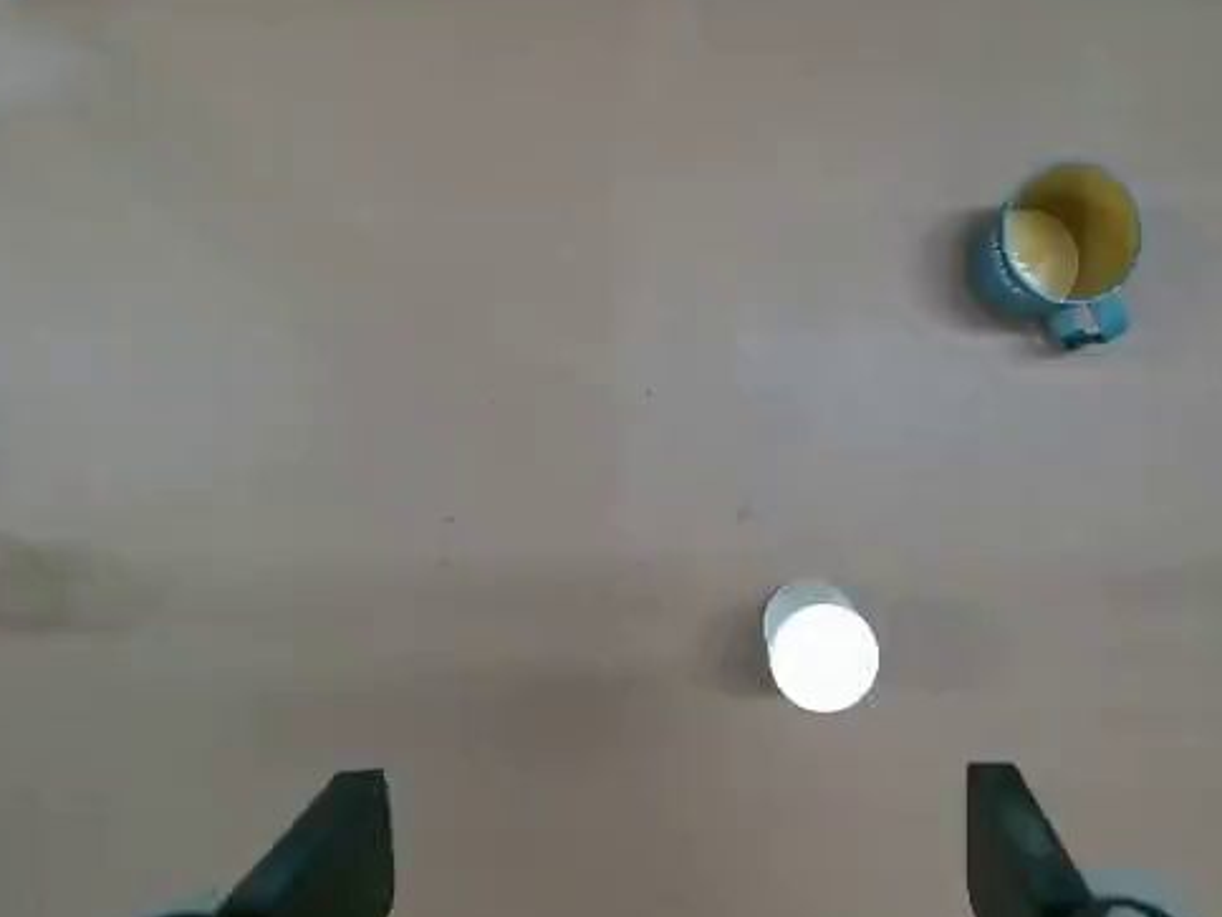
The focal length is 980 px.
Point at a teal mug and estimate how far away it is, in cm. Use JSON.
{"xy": [1054, 258], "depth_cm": 64.3}
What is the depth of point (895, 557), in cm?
63.9
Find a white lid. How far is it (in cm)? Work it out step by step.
Position in the image: (824, 645)
Endpoints: (771, 658), (877, 658)
Size in pixels = 877 − 771 = 106 px
True size ≈ 5.7 cm
Depth = focal length × true size / size in pixels = 980 × 5.7 / 106 = 52.7 cm
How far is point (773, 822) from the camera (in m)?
0.634
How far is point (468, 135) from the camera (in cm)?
64.7
